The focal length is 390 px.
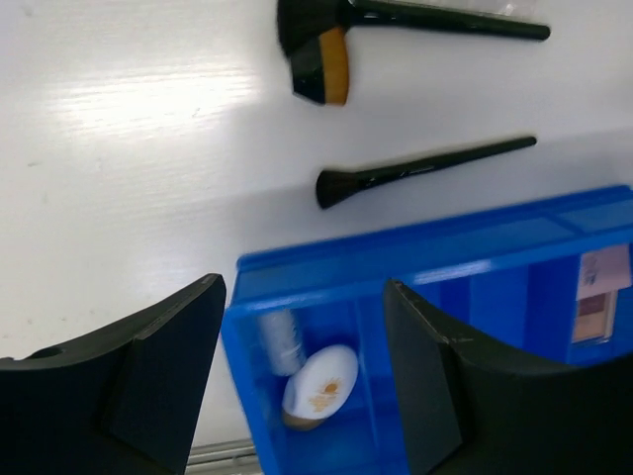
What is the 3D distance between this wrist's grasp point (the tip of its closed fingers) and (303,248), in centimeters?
16.4

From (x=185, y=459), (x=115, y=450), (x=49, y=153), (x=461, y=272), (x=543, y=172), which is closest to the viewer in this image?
(x=115, y=450)

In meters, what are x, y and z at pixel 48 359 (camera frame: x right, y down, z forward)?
(-0.048, 0.021, 0.069)

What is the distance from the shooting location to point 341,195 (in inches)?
11.58

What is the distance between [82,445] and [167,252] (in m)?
0.255

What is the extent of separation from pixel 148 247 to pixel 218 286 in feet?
0.616

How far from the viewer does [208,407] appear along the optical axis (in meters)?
0.374

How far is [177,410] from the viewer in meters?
0.104

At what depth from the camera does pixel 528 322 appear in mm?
354

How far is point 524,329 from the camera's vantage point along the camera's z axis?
36.3 centimetres

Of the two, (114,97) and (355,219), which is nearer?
(114,97)

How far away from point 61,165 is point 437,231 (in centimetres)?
28.4

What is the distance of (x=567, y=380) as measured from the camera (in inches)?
1.65

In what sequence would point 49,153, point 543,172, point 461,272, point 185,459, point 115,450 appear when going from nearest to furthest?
point 115,450, point 185,459, point 461,272, point 49,153, point 543,172

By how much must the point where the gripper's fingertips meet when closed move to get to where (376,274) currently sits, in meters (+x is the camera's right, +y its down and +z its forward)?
(0.045, 0.005, 0.105)

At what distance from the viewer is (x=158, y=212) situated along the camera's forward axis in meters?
0.294

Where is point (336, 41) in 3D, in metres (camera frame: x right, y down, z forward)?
(0.013, -0.126, 0.243)

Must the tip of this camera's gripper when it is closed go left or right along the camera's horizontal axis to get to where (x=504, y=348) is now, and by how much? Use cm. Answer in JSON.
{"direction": "right", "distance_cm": 4.5}

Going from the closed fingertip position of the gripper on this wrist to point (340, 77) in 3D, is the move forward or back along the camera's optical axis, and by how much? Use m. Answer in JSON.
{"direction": "forward", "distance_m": 0.098}

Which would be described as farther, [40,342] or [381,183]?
[40,342]

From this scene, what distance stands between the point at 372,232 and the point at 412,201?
0.133 feet

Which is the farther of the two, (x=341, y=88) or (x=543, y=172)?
(x=543, y=172)

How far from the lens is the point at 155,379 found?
91 millimetres

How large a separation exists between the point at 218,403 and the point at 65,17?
33.0cm

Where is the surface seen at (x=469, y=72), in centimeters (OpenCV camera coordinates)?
(10.9, -12.1, 27.6)

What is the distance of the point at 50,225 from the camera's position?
0.951 feet

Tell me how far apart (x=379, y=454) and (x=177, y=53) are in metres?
0.353
